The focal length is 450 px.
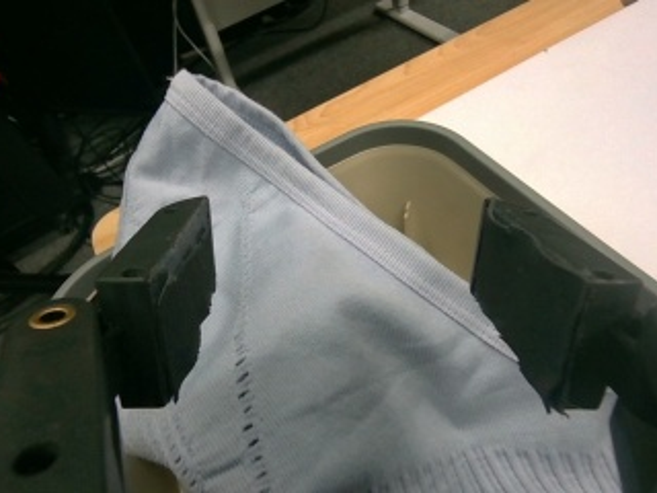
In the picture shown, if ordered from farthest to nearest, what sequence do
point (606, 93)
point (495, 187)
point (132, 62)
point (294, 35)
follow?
point (294, 35), point (132, 62), point (606, 93), point (495, 187)

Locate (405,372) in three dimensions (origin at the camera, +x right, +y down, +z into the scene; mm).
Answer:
(25, 41, 146)

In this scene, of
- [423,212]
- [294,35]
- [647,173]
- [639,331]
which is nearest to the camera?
[639,331]

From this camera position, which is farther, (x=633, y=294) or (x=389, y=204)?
(x=389, y=204)

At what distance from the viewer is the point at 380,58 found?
1.669m

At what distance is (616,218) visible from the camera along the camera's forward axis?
0.263m

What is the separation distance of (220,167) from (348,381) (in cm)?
9.6

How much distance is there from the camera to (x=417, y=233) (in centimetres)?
25.2

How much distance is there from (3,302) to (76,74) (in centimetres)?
77.5

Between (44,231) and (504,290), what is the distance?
4.901 feet

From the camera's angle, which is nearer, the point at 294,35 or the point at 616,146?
the point at 616,146

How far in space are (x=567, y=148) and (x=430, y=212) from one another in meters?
0.136

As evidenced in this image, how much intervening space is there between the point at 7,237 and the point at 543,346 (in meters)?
1.455

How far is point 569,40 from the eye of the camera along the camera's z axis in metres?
0.379

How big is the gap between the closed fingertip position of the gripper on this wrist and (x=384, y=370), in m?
0.052

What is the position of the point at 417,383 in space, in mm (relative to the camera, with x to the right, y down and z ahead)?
(29, 44, 146)

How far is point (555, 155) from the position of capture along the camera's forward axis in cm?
30.3

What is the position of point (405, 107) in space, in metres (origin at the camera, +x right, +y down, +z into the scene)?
(0.067, -0.122, 0.395)

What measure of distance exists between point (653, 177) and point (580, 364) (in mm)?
264

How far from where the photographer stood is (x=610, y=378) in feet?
0.235

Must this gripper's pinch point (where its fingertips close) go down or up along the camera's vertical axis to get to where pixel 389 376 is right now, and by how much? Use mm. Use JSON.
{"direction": "down", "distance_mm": 40}

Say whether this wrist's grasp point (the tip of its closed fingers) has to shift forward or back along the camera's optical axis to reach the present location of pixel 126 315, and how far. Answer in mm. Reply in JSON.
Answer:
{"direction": "back", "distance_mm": 43}

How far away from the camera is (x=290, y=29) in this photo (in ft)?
6.389

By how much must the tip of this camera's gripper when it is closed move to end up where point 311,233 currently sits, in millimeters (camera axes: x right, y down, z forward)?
(-12, -7, 52)

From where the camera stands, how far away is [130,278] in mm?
69

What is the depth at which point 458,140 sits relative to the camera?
19.4 centimetres

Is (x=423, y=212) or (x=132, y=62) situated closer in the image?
(x=423, y=212)
